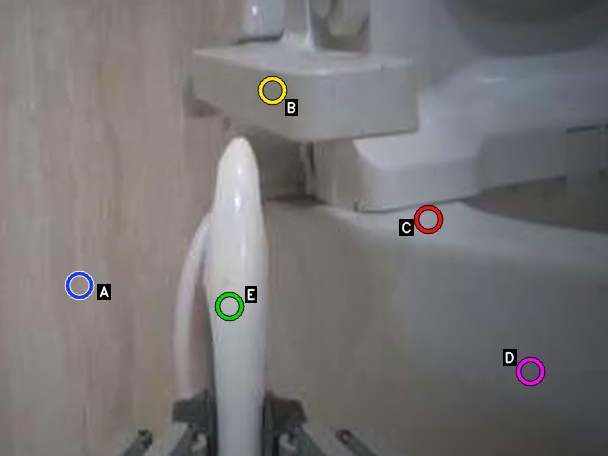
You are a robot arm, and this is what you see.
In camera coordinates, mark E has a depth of 18.1 cm.
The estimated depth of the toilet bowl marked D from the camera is 28.7 cm.
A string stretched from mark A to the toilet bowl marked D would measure 54.7 cm.
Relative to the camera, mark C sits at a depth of 37.1 cm.
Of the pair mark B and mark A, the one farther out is mark A.
